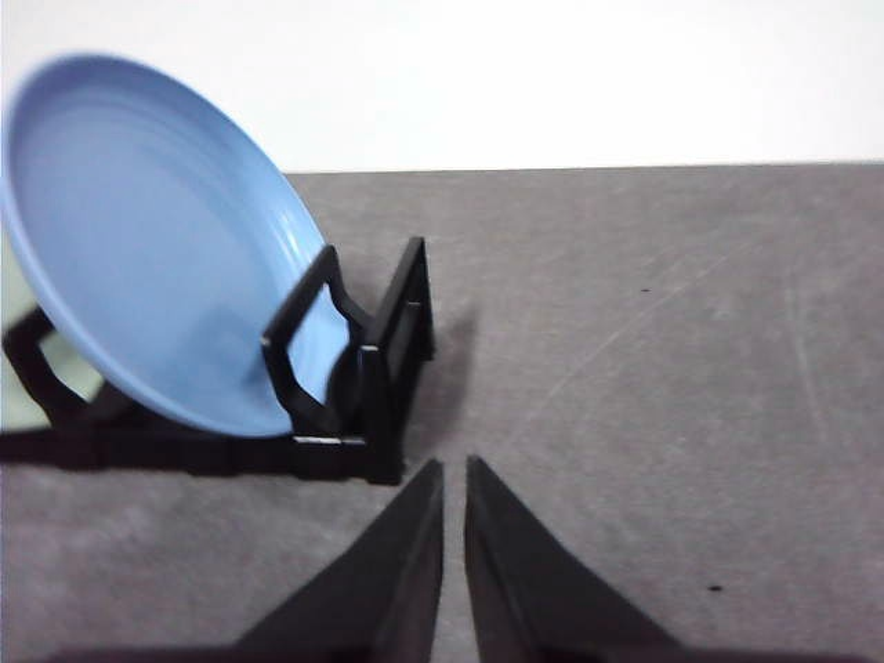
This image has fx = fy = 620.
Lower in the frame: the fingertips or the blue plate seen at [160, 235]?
The fingertips.
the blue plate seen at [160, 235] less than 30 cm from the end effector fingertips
Yes.
